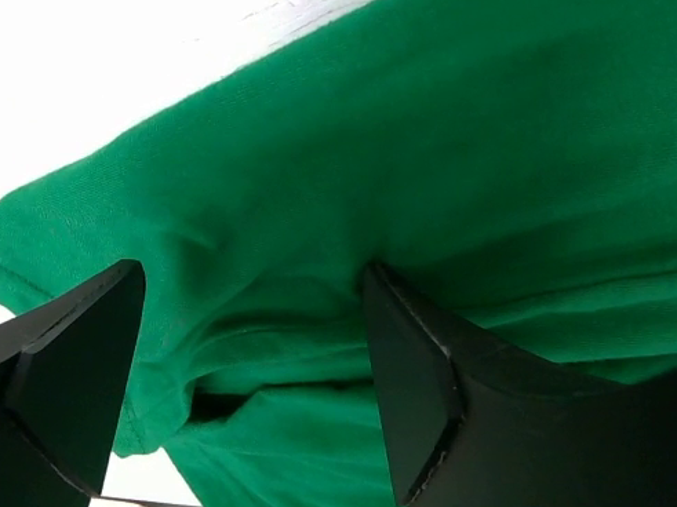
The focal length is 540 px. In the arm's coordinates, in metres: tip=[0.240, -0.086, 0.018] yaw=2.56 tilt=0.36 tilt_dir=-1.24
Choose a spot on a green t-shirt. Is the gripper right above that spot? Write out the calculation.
Green t-shirt: pixel (502, 131)
Where the gripper would land: (250, 274)
Offset right in the picture ≈ 0.052 m
Offset up in the picture ≈ 0.053 m
Picture right, in the arm's axes = (cos(yaw), sin(yaw)) = (cos(2.56), sin(2.56)) = (-0.836, 0.549)
Picture up, in the arm's axes = (-sin(yaw), cos(yaw)) = (-0.549, -0.836)
Move = offset right * picture right + offset up * picture up = 0.052 * (-0.836, 0.549) + 0.053 * (-0.549, -0.836) = (-0.073, -0.016) m
Target = tip + move = (0.240, -0.086) + (-0.073, -0.016) = (0.167, -0.102) m
Distance to move = sqrt((-0.073)^2 + (-0.016)^2) = 0.075 m
Lined up (within 0.02 m)? 0.075 >= 0.02, so no
